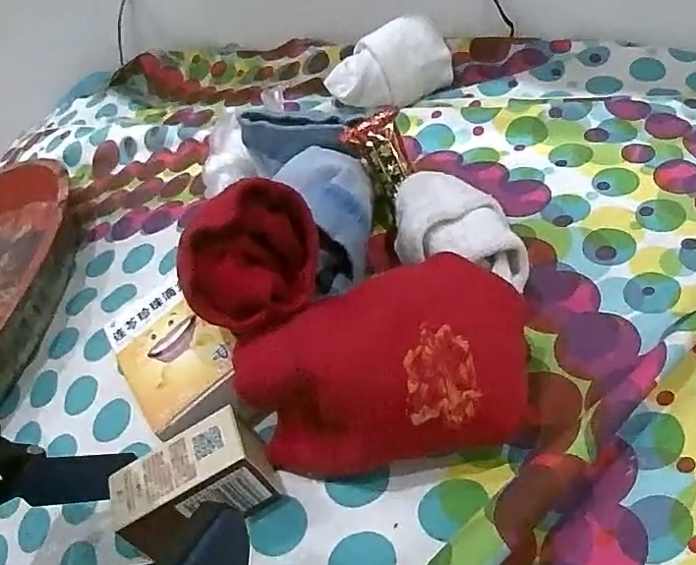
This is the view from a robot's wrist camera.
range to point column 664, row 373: 18 cm
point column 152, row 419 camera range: 23 cm
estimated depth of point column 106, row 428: 28 cm
